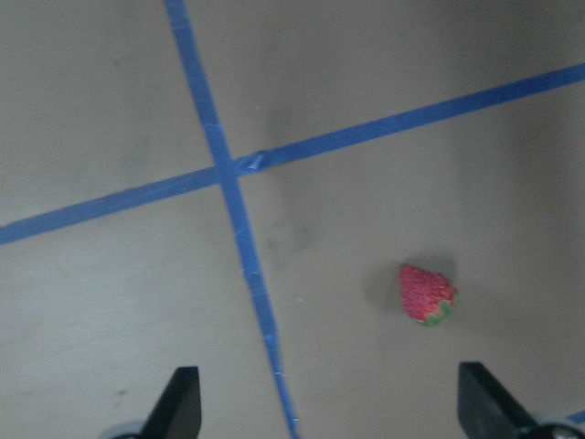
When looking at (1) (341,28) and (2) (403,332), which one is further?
(2) (403,332)

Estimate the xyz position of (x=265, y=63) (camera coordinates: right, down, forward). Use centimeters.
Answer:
(-1.5, -8.3, 22.3)

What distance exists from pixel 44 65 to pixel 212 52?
83 millimetres

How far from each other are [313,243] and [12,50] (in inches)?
7.18

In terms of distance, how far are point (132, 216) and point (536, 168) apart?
0.238 m

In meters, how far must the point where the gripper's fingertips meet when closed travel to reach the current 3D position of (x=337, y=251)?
0.099

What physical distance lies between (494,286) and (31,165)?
0.909 ft

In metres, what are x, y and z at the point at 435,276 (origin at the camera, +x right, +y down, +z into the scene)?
(0.082, 0.032, 0.244)

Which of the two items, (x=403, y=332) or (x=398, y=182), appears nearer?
(x=398, y=182)

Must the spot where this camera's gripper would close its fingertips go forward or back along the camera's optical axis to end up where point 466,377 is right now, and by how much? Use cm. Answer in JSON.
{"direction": "back", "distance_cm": 2.3}

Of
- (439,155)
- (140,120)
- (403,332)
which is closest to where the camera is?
(140,120)

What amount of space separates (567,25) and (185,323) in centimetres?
27.8

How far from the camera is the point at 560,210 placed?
26.5 centimetres

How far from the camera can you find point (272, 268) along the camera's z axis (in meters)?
0.247

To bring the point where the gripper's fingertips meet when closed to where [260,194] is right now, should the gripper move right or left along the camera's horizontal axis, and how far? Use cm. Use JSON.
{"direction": "left", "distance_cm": 3.0}

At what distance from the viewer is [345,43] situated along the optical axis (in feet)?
0.743

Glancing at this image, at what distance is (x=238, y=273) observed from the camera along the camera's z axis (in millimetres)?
245

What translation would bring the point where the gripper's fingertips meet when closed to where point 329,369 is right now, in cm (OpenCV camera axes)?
(1.0, 3.5, 10.6)

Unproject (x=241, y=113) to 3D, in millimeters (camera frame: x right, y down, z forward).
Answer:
(-28, -57, 227)

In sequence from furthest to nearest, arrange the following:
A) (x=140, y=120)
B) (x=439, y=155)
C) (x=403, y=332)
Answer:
(x=403, y=332), (x=439, y=155), (x=140, y=120)

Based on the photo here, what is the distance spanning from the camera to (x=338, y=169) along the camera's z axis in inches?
9.46

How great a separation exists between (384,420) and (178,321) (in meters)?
0.151

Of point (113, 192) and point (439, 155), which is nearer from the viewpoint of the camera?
point (113, 192)

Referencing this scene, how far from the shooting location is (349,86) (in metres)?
0.231

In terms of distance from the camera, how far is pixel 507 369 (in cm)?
28.6

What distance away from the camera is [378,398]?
27.6 cm

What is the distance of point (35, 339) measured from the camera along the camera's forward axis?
23.7 cm
